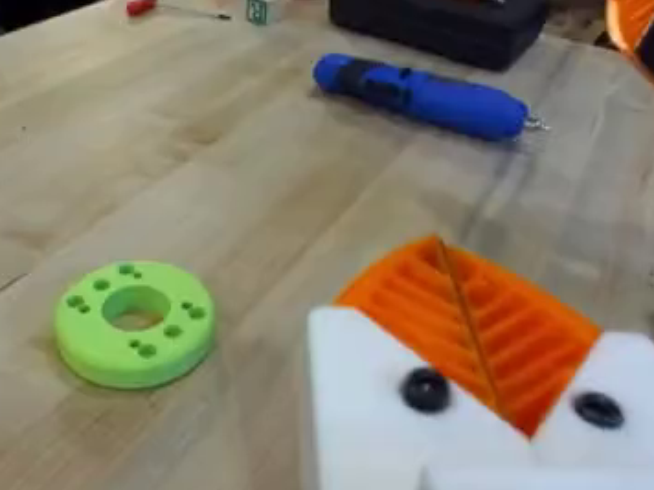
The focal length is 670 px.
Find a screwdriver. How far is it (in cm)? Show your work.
Pixel: (425, 94)
Edges: (312, 70), (526, 123)
Size in the image = √((526 - 312)² + (123 - 70)²) = 220 px
Real size ≈ 20.8 cm
Depth = focal length × real size / size in the image = 670 × 20.8 / 220 = 63.3 cm
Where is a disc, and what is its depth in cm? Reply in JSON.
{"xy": [135, 323], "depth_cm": 39.4}
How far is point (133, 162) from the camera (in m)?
0.543
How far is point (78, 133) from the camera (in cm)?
57.5
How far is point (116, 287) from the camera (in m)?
0.392
